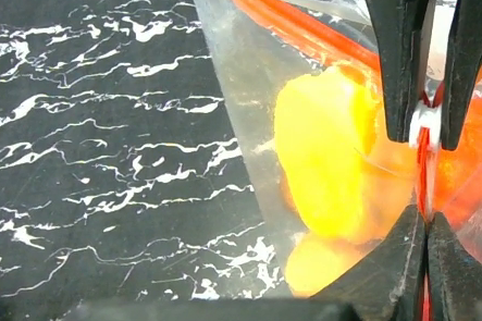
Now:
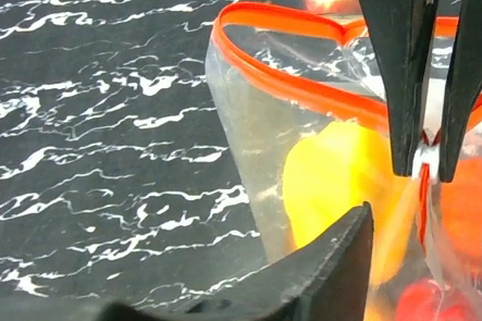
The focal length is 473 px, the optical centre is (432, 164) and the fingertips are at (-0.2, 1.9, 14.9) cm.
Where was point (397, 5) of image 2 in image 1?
out of view
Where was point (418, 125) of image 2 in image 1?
[416, 82]
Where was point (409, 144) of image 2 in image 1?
[406, 104]
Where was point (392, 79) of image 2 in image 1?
[384, 26]
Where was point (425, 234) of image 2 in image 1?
[426, 204]
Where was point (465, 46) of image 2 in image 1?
out of view
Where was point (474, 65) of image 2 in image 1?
out of view
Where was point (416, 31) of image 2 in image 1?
out of view
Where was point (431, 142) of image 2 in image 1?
[431, 102]
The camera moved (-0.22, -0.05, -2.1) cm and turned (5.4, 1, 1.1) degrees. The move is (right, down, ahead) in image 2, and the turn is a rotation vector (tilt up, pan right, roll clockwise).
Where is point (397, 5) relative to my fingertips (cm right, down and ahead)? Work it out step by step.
Same point in image 1: out of view, so can't triangulate
Depth by eye ≈ 13.0 cm
Right of the camera = (x − centre x) × depth ÷ focal length = (397 − 432) × 13.0 ÷ 473 = -1.0 cm
Down from the camera = (y − centre y) × depth ÷ focal length = (5 − 164) × 13.0 ÷ 473 = -4.4 cm
From the fingertips = (right, down, depth) − fingertips = (-1.0, -4.4, 13.0) − (-0.2, 1.9, 14.9) = (-0.8, -6.3, -1.9) cm
Between the fingers? no
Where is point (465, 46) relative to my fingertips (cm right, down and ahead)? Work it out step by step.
Same point in image 1: out of view, so can't triangulate
Depth by eye ≈ 13.8 cm
Right of the camera = (x − centre x) × depth ÷ focal length = (465 − 432) × 13.8 ÷ 473 = 1.0 cm
Down from the camera = (y − centre y) × depth ÷ focal length = (46 − 164) × 13.8 ÷ 473 = -3.4 cm
From the fingertips = (right, down, depth) − fingertips = (1.0, -3.4, 13.8) − (-0.2, 1.9, 14.9) = (1.2, -5.3, -1.1) cm
Between the fingers? no
